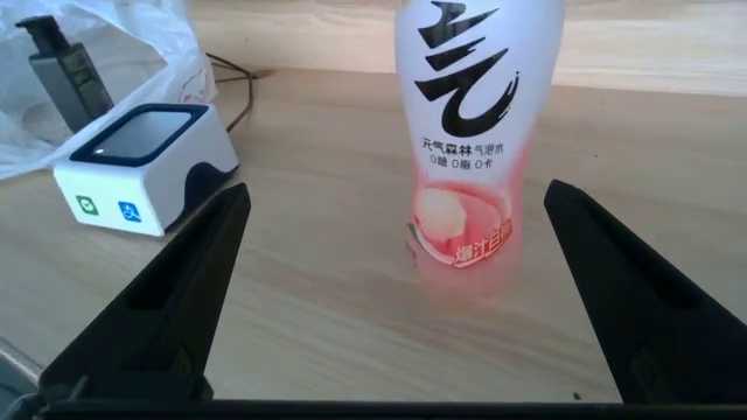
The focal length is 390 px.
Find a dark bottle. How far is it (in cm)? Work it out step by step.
Position in the image: (63, 68)
Edges: (41, 81), (87, 52)
Apparent size = sqrt((87 - 41)^2 + (81 - 52)^2) = 54 px
True size: about 6.6 cm
Distance from the camera = focal length * true size / apparent size = 390 * 6.6 / 54 = 47.7 cm
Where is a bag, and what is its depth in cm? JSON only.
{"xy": [135, 34], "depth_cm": 44.5}
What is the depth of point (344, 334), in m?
0.216
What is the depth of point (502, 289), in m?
0.227
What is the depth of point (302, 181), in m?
0.352
